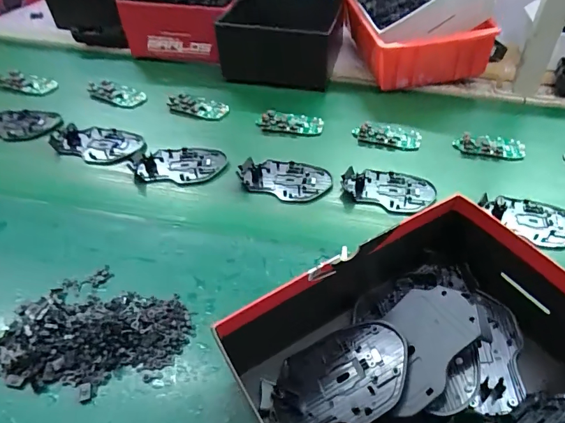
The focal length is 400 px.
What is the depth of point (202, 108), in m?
0.61
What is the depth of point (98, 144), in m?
0.54
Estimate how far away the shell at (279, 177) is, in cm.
51.1
